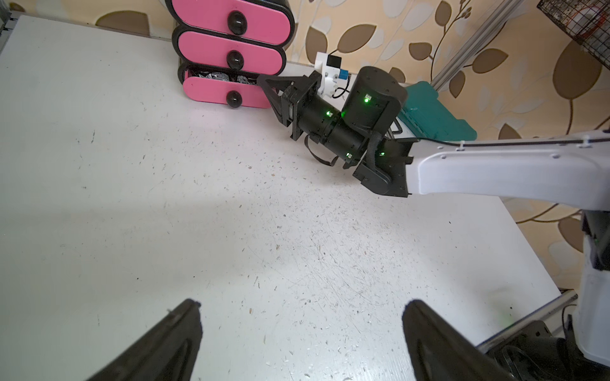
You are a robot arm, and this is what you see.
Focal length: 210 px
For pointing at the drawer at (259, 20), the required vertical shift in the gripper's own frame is up.
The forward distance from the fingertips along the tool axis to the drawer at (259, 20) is 37 cm.
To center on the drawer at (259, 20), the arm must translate left.
